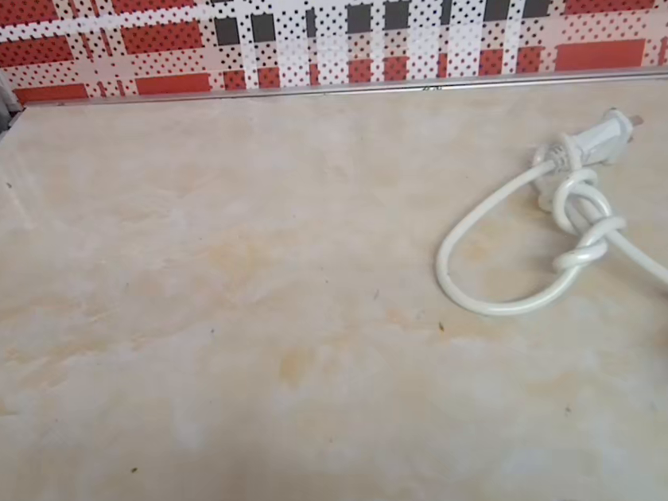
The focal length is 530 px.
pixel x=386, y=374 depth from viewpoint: 24.2 cm
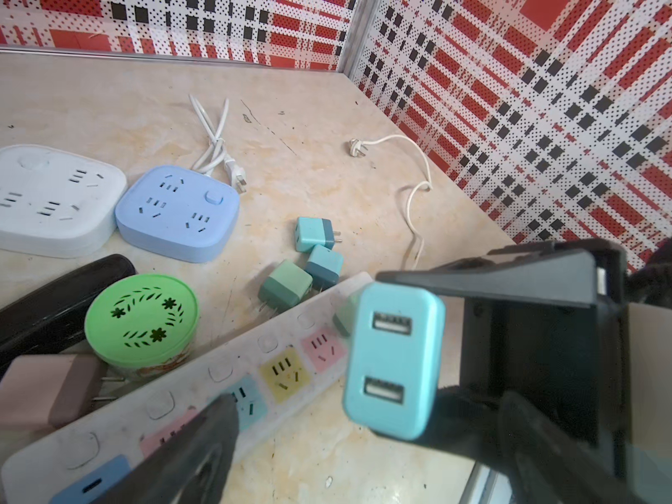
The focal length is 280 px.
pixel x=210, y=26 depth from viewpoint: 57.3 cm
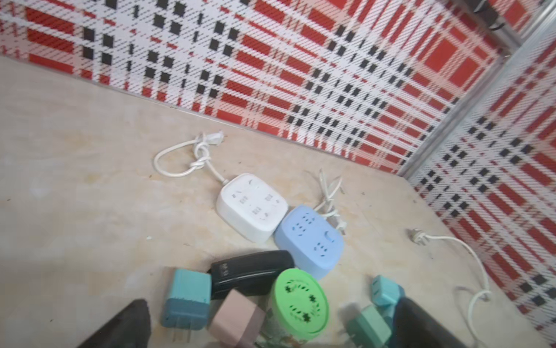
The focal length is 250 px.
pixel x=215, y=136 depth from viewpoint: 47.7 cm
